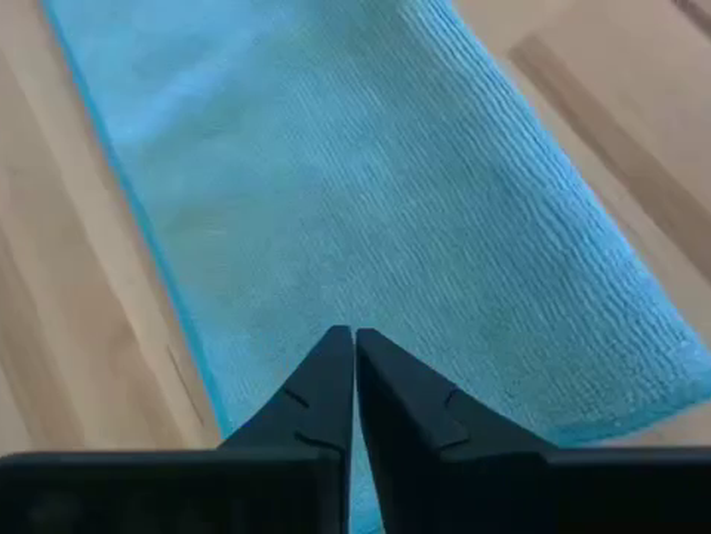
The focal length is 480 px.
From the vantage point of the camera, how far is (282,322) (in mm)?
173

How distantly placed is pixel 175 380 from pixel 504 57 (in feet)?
0.550

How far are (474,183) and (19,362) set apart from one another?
215 mm

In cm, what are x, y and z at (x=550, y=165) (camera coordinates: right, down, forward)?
(5.9, -3.1, 15.2)

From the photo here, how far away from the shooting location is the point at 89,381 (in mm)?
199

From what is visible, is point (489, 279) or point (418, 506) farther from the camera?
point (489, 279)

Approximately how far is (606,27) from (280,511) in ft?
0.562

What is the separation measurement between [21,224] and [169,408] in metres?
0.123

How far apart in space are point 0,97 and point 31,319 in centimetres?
12.1

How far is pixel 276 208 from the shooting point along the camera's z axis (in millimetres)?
178

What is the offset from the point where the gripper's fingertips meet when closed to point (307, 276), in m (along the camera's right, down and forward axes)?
(-0.020, -0.015, 0.062)

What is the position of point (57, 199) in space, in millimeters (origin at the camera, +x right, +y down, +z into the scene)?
(-141, -32, 216)

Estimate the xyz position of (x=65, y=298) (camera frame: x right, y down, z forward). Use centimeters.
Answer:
(-13.1, 1.4, 20.8)

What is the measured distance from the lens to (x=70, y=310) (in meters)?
0.206

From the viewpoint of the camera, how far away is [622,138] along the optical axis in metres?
0.149

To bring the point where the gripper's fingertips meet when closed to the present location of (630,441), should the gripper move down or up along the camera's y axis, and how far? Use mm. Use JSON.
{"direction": "down", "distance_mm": 30}

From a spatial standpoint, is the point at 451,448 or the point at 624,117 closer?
the point at 451,448

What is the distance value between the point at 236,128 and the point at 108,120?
70 mm

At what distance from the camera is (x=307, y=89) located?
0.181 meters

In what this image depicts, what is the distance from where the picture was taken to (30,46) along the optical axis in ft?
0.766

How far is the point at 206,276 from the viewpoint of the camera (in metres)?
0.186

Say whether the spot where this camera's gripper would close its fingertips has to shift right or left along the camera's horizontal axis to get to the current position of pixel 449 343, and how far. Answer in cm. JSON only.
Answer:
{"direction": "right", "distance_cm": 2.7}

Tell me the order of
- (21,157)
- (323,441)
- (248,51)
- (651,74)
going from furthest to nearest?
(21,157) → (248,51) → (651,74) → (323,441)

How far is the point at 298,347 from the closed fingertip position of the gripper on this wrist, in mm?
65

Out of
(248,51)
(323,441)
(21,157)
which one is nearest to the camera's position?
(323,441)

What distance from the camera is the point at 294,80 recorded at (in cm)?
18.3

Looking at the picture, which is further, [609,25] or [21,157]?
[21,157]
